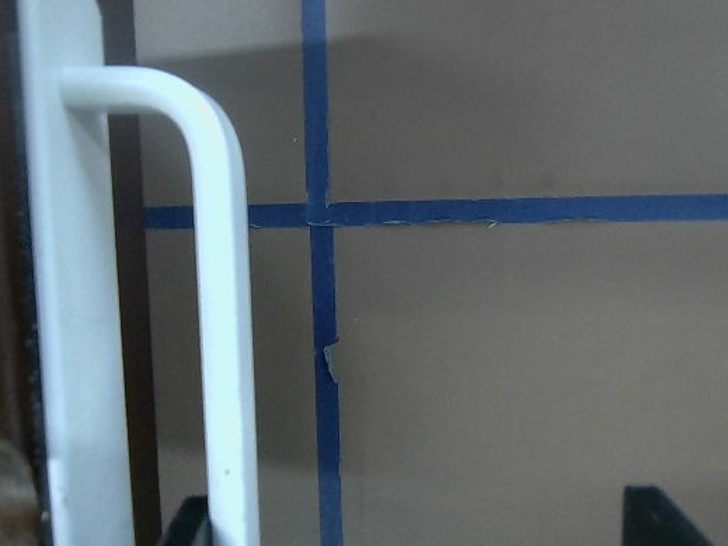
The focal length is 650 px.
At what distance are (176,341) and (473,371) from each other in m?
0.129

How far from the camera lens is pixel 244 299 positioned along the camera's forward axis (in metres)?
0.141

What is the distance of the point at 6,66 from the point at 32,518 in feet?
0.302

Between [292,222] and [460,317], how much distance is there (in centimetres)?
8.0

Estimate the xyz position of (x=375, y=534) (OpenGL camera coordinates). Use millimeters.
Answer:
(5, -112, -279)

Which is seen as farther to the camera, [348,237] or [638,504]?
[348,237]

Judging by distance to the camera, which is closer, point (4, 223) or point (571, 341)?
point (4, 223)

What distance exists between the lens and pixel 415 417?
0.888 ft

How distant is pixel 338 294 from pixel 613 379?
0.115 meters

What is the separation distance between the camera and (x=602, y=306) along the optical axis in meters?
0.253

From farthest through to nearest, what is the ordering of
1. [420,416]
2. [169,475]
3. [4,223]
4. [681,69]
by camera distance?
[169,475]
[420,416]
[681,69]
[4,223]

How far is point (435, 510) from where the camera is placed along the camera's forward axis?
0.898 ft

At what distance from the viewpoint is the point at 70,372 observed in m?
0.138

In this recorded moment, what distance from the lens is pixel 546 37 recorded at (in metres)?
0.246

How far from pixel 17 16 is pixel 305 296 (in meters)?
0.159

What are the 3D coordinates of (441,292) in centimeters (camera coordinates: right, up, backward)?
(3.1, -0.8, -26.3)

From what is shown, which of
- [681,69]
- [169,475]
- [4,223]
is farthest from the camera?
[169,475]

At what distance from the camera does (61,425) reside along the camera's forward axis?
13.6cm

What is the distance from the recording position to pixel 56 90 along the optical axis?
5.46 inches

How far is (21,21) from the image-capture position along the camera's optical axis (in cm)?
13.5

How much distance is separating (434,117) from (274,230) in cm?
8.1

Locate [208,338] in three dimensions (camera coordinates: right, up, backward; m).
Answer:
(-0.033, -0.014, -0.138)

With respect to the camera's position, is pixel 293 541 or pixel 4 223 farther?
pixel 293 541
